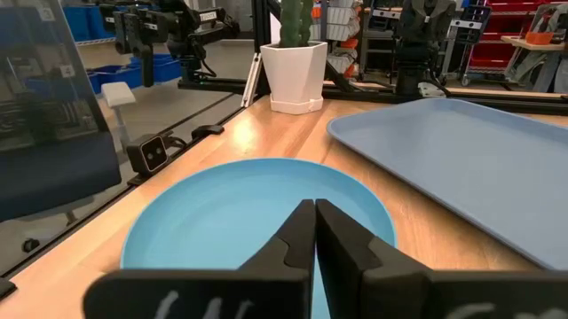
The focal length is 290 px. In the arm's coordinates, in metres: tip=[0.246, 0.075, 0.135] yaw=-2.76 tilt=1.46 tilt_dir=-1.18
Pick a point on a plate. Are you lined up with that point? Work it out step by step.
Plate: at (248, 213)
Where the gripper would land if lowered vertically: below the image
Error right in the image: about -0.059 m
Error up in the image: about 0.182 m
Image right, in the arm's axes = (cos(yaw), sin(yaw)) = (cos(-2.76), sin(-2.76)) = (-0.928, -0.372)
Image up, in the arm's axes = (-sin(yaw), cos(yaw)) = (0.372, -0.928)
Move = error right * image right + error up * image up = -0.059 * (-0.928, -0.372) + 0.182 * (0.372, -0.928) = (0.122, -0.147) m
New position = tip + move = (0.246, 0.075) + (0.122, -0.147) = (0.368, -0.072) m
Distance to move = sqrt(0.122^2 + (-0.147)^2) = 0.191 m
Lined up (within 0.02 m)? 0.191 >= 0.02, so no
